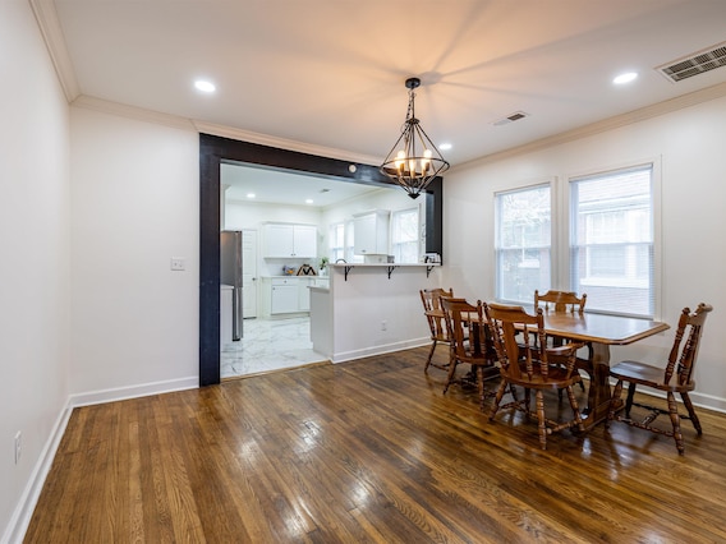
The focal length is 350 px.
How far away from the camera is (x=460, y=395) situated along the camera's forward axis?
3.39m

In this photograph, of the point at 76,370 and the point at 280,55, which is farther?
the point at 76,370

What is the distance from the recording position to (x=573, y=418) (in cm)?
289

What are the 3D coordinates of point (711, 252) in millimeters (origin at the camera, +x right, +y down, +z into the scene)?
(3052, -172, 3148)

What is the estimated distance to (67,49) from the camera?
95.0 inches

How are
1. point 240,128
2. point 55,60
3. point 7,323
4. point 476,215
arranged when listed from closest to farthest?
point 7,323, point 55,60, point 240,128, point 476,215

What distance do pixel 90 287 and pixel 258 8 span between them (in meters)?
2.74

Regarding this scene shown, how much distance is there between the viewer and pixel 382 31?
230 cm

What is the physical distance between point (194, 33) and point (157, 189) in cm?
164

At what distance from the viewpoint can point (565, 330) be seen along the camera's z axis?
8.69 ft

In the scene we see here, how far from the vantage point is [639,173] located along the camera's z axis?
3616 mm

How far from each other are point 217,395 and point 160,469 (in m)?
1.26

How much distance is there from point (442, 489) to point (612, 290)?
3023 mm

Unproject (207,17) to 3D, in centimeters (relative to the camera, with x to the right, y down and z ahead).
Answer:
(-96, -158, 214)

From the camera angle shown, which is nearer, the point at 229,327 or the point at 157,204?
the point at 157,204

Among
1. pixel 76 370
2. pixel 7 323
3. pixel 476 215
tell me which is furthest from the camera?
pixel 476 215

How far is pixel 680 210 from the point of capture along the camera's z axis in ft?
10.9

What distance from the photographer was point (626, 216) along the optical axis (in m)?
3.69

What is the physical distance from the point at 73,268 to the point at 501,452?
12.4 feet

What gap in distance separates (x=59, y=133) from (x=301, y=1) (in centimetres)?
214

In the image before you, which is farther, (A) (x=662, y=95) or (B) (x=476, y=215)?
(B) (x=476, y=215)

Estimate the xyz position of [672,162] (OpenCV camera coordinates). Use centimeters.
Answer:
(290, -102, 336)

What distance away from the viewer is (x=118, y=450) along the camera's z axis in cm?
234
